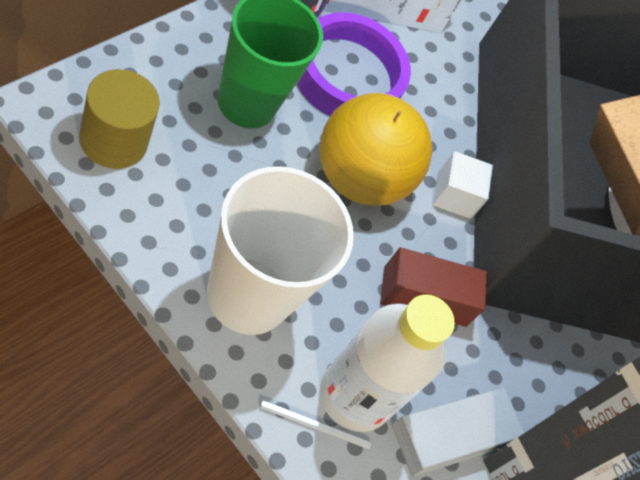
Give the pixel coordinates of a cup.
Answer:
(257, 76)

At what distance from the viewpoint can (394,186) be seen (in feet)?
2.411

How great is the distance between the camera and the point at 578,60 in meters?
0.895

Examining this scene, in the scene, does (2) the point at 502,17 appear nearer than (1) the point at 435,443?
No

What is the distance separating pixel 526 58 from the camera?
0.785 meters

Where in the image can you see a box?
[436, 281]

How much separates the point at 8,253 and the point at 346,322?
3.191ft

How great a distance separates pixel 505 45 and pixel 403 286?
0.803 ft

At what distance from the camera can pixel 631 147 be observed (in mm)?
712

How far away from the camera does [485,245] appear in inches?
30.46

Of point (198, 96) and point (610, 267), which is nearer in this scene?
point (610, 267)

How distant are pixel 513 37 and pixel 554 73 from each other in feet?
0.307

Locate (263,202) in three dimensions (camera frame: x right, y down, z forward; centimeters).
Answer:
(-3.7, -2.5, 67.1)

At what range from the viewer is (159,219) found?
2.374 ft

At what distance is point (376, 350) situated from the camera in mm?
615

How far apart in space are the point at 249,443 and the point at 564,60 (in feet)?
1.485

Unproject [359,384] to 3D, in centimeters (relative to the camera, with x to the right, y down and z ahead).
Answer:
(2.5, 9.1, 64.1)

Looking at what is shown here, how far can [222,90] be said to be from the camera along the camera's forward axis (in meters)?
0.766

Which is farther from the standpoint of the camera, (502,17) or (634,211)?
(502,17)
